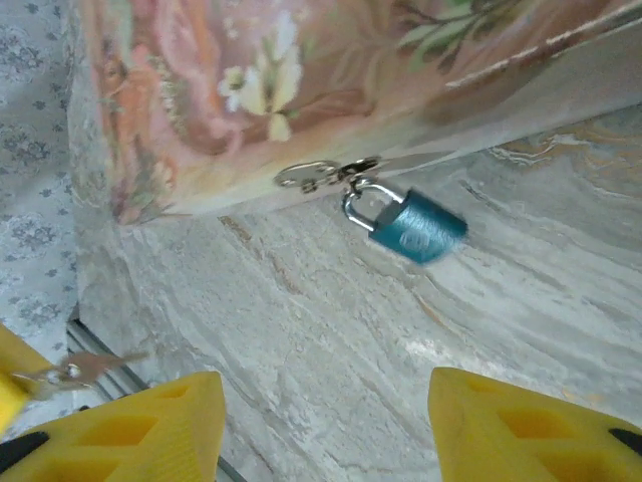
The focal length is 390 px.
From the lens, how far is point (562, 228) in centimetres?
13.7

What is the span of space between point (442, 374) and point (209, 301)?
24.4 cm

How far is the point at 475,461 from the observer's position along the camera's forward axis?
0.218 feet

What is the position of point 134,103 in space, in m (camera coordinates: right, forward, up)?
(-0.077, 0.159, 0.056)

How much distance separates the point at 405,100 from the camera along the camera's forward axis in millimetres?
79

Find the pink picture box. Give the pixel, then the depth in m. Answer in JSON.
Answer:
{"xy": [302, 90], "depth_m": 0.098}

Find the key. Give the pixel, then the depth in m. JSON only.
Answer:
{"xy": [75, 373], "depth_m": 0.130}

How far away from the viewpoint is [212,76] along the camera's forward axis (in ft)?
0.405

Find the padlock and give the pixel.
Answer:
(416, 229)

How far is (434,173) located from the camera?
0.167 metres

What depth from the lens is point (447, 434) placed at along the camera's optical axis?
81mm

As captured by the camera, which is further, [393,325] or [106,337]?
[106,337]

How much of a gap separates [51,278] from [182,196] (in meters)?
0.548

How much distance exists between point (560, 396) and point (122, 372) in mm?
455

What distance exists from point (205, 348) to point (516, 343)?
0.240 meters

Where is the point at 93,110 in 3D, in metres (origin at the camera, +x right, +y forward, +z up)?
(-0.246, 0.418, 0.140)

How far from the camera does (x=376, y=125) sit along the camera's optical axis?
0.085 m

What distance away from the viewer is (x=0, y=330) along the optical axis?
138 millimetres

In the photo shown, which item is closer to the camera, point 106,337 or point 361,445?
point 361,445

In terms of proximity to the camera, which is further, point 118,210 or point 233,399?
point 233,399
